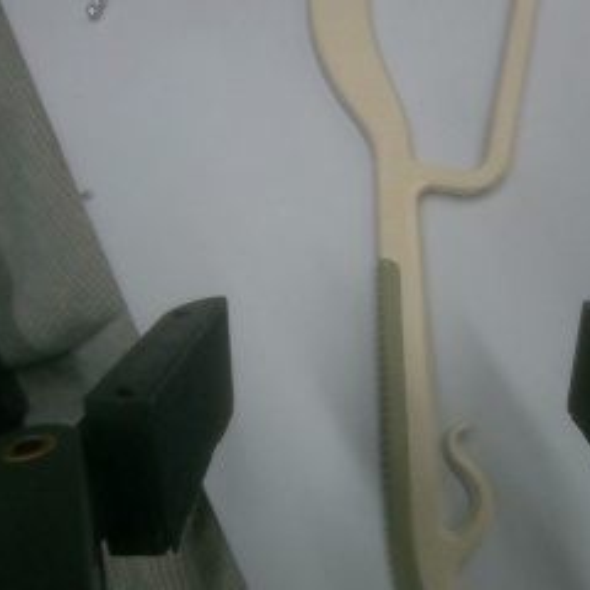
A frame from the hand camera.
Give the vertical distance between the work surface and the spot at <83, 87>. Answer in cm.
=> 0.0
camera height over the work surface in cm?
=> 13.6
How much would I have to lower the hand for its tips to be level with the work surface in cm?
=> 2.6
